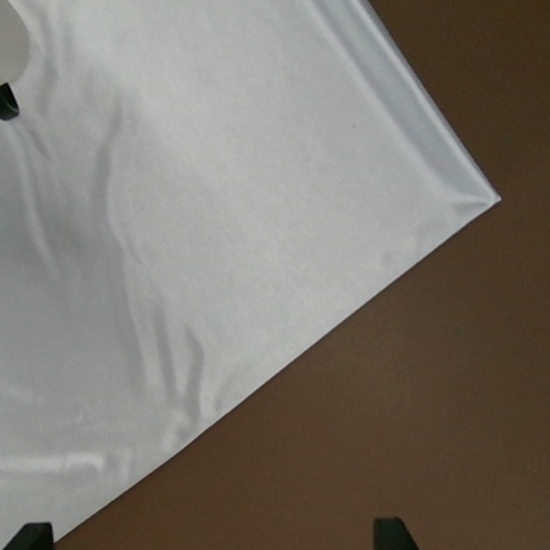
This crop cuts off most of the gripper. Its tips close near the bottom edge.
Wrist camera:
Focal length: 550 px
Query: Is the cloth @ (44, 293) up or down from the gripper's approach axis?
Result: Up.
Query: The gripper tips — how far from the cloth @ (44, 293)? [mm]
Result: 437 mm.
